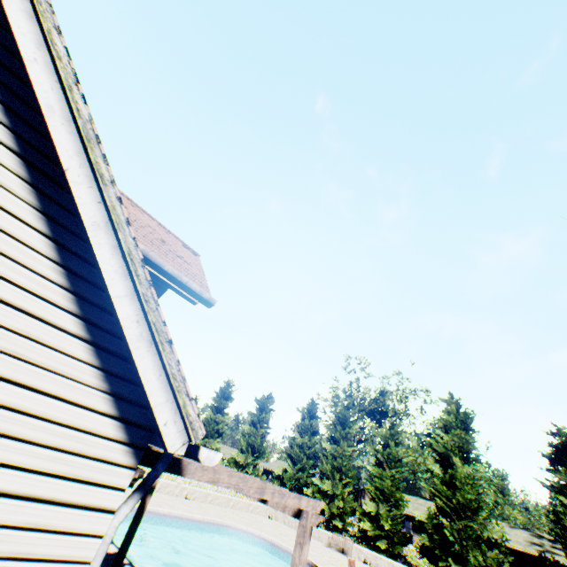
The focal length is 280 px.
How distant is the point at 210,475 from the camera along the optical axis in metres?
3.40

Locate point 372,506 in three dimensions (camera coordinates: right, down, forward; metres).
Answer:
(7.50, 18.78, 23.89)

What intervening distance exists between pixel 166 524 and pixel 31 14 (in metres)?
21.7

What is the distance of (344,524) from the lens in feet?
81.6

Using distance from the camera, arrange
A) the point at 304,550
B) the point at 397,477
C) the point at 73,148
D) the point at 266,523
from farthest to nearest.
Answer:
1. the point at 397,477
2. the point at 266,523
3. the point at 304,550
4. the point at 73,148

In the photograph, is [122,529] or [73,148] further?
[122,529]

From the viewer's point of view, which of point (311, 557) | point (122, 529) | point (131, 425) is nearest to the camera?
point (131, 425)

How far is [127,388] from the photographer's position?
277 centimetres

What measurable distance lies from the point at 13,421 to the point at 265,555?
2280 centimetres

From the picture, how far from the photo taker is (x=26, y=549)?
6.83 ft

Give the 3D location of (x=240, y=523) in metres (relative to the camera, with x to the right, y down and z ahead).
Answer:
(-3.01, 16.80, 19.88)

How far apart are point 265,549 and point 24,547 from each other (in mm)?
22253

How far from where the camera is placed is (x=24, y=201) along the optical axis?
2465mm

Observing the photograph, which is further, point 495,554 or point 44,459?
point 495,554

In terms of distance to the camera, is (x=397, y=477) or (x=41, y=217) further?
(x=397, y=477)

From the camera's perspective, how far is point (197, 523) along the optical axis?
57.3ft

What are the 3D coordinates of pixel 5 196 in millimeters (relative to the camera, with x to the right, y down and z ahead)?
(-2332, -733, 2381)

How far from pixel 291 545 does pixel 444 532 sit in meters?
11.6

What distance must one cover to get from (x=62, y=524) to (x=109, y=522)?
0.36m

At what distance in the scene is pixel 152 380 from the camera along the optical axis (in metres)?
2.57

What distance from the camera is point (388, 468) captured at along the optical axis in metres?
25.8

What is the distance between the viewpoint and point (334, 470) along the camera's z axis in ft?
91.0

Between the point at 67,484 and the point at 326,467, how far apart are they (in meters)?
31.1
